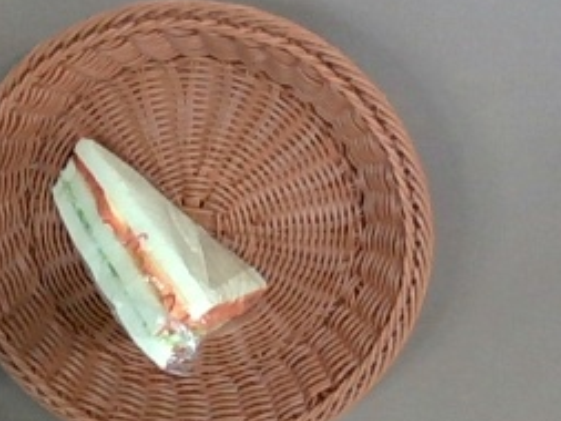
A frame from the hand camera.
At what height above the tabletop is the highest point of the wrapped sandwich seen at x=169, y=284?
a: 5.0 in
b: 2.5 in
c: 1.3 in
a
